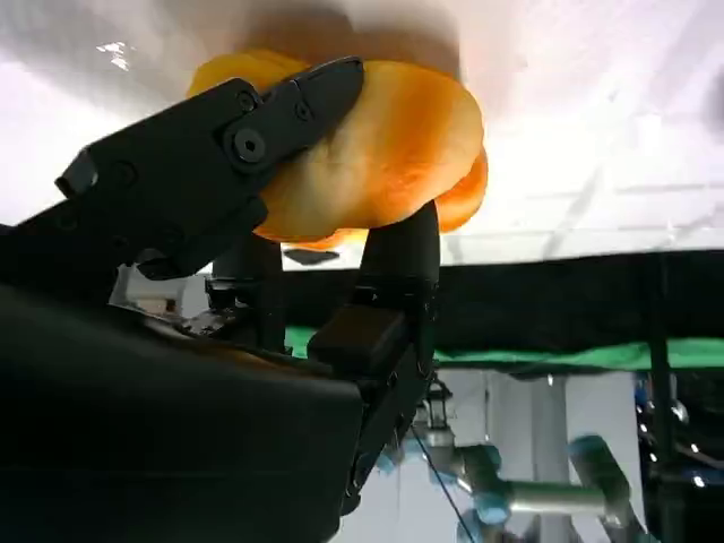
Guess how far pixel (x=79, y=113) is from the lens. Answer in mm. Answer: I'd say 174 mm.
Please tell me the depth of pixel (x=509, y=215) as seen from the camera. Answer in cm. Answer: Close to 29 cm.
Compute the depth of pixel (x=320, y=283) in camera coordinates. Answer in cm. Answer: Maybe 75 cm.
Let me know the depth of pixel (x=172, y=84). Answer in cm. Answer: 15 cm, roughly.
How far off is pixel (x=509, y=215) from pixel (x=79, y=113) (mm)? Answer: 241 mm
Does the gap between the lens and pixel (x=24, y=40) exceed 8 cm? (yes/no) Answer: yes
